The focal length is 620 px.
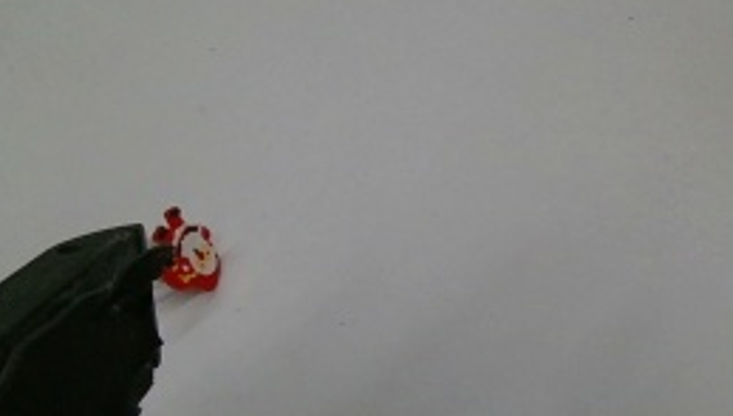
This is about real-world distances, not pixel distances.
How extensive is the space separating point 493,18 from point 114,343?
231 mm

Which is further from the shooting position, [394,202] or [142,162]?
[142,162]

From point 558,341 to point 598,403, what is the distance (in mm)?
20

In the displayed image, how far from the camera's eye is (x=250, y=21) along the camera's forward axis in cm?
29.3

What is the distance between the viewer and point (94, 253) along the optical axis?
83 millimetres

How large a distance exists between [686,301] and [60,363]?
0.162 metres

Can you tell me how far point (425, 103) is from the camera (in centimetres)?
24.0

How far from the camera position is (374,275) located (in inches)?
7.60

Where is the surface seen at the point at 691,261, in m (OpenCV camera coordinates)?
(0.099, 0.016, 0.179)

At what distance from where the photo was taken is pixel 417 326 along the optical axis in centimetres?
18.0

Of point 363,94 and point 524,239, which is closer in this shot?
point 524,239

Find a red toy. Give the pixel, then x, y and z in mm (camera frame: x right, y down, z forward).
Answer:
(188, 253), at (-54, 14, 191)

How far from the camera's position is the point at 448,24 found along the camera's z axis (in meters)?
0.270

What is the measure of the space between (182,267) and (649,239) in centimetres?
14.4

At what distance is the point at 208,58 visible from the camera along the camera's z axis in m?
0.280

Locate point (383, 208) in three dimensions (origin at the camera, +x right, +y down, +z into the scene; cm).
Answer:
(0.6, 0.0, 21.0)

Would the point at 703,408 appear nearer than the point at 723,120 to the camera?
Yes

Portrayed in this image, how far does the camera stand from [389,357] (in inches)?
6.87
